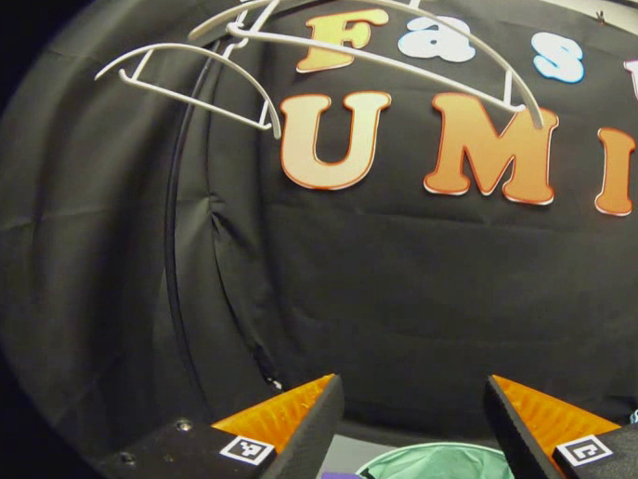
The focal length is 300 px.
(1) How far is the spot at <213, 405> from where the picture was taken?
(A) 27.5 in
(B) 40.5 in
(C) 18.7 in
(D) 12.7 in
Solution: A
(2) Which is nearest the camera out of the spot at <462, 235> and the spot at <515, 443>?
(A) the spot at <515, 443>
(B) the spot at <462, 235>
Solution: A
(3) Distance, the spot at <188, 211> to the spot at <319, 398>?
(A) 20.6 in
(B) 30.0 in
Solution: B
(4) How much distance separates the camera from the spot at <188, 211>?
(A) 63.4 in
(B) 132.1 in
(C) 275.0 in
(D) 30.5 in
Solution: D
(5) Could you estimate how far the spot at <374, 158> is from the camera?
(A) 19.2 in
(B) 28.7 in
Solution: B
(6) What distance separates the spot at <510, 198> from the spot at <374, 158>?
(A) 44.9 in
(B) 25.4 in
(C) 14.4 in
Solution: C
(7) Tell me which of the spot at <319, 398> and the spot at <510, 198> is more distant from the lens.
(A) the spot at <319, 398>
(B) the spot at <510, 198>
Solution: B
